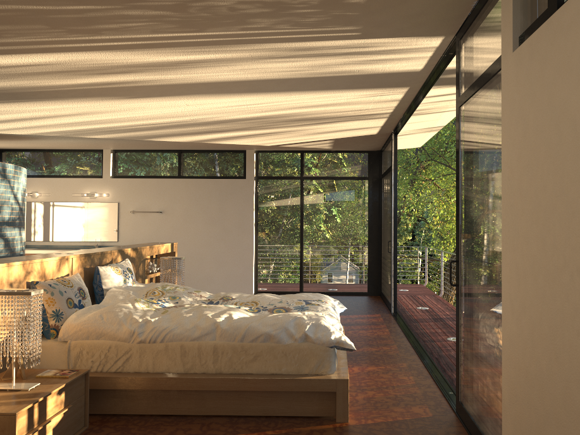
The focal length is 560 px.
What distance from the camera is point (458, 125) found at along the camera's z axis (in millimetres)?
3519

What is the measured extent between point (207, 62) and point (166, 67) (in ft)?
0.84

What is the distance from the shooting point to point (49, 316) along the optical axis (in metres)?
3.79

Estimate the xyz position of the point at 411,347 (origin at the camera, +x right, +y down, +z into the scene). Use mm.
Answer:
(1209, 1296, 5524)

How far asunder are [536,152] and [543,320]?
2.08 feet

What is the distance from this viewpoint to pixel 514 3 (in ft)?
7.76

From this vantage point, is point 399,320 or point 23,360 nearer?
point 23,360

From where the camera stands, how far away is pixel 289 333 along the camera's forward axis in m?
3.62

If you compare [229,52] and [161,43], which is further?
[229,52]

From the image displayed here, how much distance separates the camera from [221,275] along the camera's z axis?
31.5 ft

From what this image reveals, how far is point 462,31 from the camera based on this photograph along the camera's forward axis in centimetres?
342

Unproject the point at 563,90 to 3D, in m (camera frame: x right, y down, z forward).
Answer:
(0.92, -0.43, 1.82)

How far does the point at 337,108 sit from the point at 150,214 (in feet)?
17.0

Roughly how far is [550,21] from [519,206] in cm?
74

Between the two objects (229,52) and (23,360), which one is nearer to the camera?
(229,52)

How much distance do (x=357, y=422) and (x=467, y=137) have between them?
6.16ft

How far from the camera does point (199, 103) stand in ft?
14.8

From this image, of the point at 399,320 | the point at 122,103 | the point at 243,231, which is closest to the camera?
the point at 122,103

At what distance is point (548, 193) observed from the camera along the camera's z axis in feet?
6.42

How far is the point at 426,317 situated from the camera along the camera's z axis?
23.7ft

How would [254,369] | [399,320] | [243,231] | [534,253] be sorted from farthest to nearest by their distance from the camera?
[243,231], [399,320], [254,369], [534,253]

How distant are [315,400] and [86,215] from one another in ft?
23.9

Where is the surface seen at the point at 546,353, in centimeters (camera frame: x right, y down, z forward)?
(93, 50, 198)
